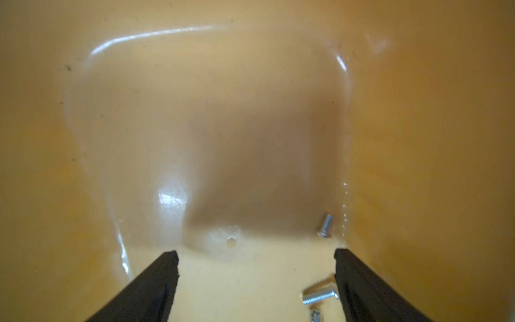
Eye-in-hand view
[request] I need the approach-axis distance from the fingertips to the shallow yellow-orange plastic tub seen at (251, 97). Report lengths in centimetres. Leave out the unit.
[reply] 3.6
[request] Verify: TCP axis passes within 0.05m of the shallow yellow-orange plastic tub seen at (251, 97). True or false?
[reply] false
